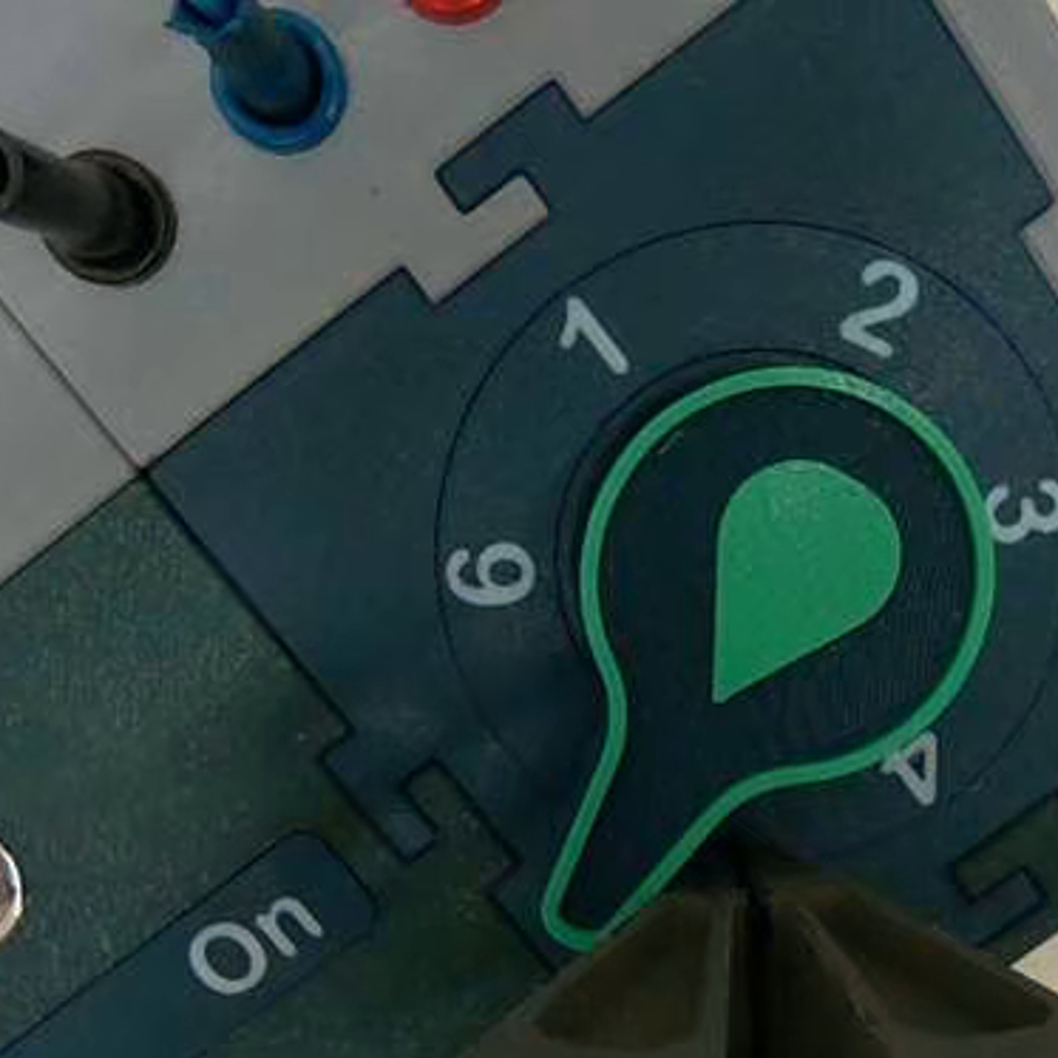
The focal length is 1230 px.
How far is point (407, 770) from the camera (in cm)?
14.4
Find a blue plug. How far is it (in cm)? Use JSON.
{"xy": [265, 69], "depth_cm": 11.8}
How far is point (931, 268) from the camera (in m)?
0.136
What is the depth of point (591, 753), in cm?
14.4
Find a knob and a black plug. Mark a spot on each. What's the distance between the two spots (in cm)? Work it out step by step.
Knob: pixel (787, 582), depth: about 12.0 cm
Black plug: pixel (69, 199), depth: about 11.2 cm
Offset across the image: about 7.5 cm
Depth offset = 12.0 - 11.2 = 0.8 cm
Total distance = sqrt(offset across the image^2 + depth offset^2) = sqrt(7.5^2 + 0.8^2) = 7.5 cm
